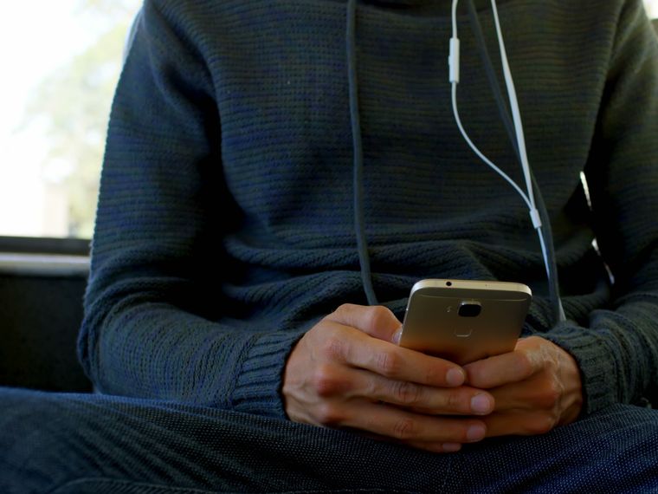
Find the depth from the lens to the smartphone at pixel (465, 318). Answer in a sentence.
The distance from the camera to the smartphone at pixel (465, 318) comes out to 82.9 cm.
